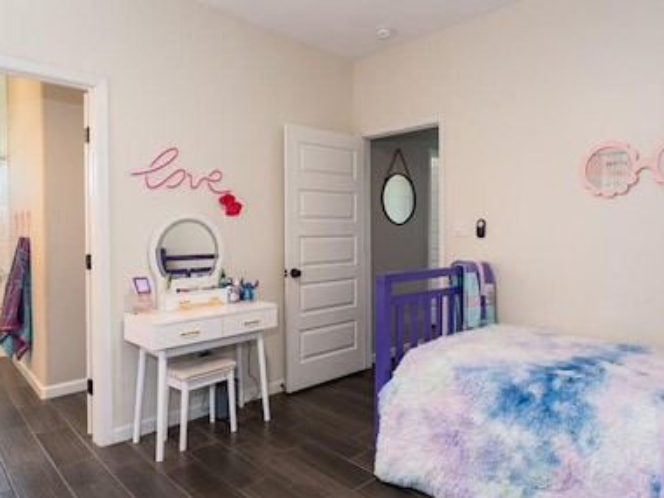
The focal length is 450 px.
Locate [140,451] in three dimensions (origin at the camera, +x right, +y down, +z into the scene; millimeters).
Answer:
(-1062, 1142, 2734)

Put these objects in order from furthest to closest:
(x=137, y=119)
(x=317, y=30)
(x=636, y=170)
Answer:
1. (x=317, y=30)
2. (x=137, y=119)
3. (x=636, y=170)

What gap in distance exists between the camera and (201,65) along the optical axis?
3.10 m

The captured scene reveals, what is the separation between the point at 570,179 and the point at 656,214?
1.69ft

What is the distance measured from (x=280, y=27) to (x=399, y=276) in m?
2.12

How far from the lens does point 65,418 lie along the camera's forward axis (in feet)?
10.5

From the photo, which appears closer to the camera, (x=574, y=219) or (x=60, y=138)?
(x=574, y=219)

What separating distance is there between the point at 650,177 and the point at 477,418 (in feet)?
5.38

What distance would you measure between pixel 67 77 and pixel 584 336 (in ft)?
10.9

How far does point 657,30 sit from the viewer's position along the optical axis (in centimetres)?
227

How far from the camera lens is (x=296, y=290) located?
3.55 meters

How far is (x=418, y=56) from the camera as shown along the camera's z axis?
3485 millimetres

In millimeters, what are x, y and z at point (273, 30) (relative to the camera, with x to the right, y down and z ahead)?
(-423, -1661, 3435)

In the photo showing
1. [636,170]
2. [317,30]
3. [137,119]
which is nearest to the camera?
[636,170]

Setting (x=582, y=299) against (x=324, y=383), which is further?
(x=324, y=383)

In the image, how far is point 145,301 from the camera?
2.90 meters

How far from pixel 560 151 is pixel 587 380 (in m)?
1.51

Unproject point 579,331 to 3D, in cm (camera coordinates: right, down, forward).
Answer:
(152, 50, 265)

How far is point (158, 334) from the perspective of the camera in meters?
2.59

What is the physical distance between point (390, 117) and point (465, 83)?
29.2 inches

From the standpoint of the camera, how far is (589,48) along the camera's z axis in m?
2.54

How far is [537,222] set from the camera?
9.28ft
